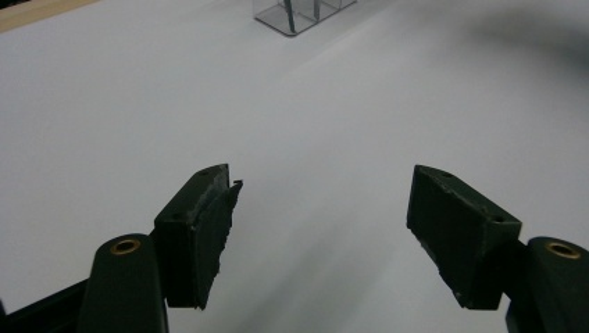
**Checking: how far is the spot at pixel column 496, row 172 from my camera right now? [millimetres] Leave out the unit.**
227

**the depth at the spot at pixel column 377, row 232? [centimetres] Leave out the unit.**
19.2

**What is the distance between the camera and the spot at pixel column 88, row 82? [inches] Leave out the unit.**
10.0

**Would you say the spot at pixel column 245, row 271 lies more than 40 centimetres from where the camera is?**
No.

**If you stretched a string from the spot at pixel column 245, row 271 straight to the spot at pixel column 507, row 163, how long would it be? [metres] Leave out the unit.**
0.213

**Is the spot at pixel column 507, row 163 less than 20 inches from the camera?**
Yes.

